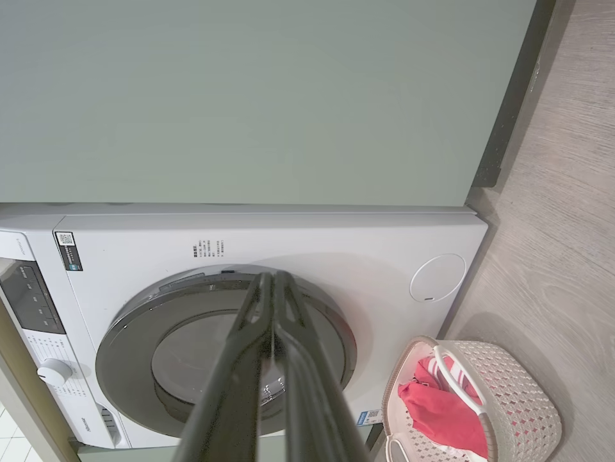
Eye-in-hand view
sensor-to-door at [130, 346] distance - 503 millimeters
the spot at [34, 257] camera distance - 431 millimeters
the spot at [484, 420] or the spot at [576, 191] farther away - the spot at [576, 191]
the spot at [6, 296] range from camera - 464 millimeters
the door at [130, 346] / the spot at [6, 296] distance - 227 millimeters
the spot at [529, 186] distance from lens - 566 millimeters
